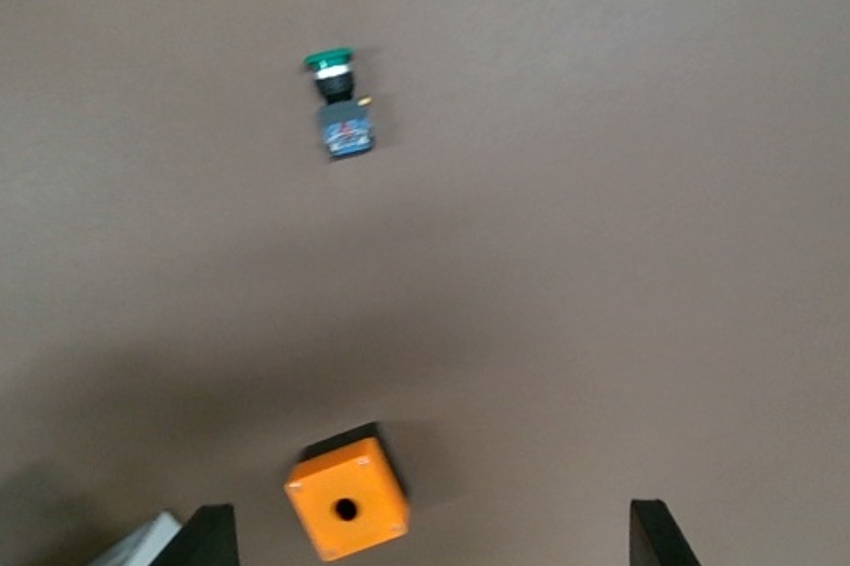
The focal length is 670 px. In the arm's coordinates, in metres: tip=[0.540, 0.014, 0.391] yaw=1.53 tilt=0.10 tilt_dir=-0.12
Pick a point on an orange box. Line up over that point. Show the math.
Orange box: pixel (345, 490)
Spot straight below the gripper: (463, 236)
Error right in the picture ≈ -0.098 m
Error up in the picture ≈ -0.196 m
Picture right, in the arm's axes = (cos(yaw), sin(yaw)) = (cos(1.53), sin(1.53)) = (0.041, 0.999)
Picture up, in the arm's axes = (-sin(yaw), cos(yaw)) = (-0.999, 0.041)
Move = error right × picture right + error up × picture up = -0.098 × (0.041, 0.999) + (-0.196) × (-0.999, 0.041) = (0.192, -0.106) m
New position = tip + move = (0.540, 0.014) + (0.192, -0.106) = (0.732, -0.092) m
Length of the move = √(0.192² + (-0.106)²) = 0.219 m
Lined up before moving (within 0.02 m)? 0.219 ≥ 0.02, so no
